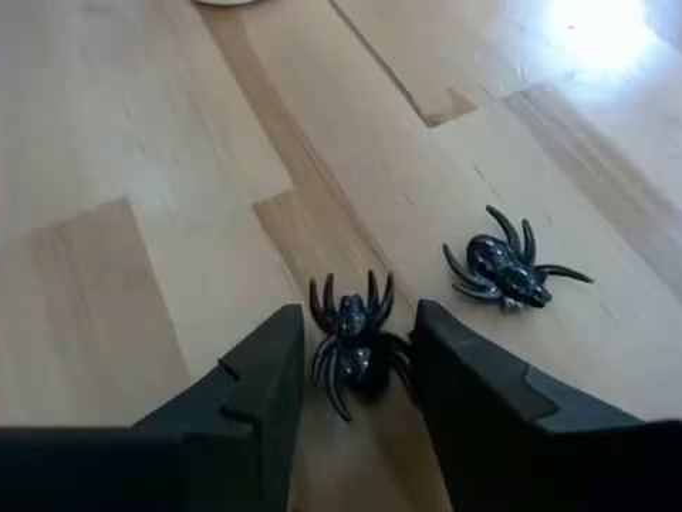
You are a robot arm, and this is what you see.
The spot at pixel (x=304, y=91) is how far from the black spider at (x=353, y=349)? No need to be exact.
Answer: 79 mm
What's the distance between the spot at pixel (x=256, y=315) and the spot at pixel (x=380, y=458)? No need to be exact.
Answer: 41 mm
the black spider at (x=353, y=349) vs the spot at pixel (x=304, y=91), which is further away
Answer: the spot at pixel (x=304, y=91)
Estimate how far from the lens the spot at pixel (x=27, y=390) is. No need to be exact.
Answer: 100 mm
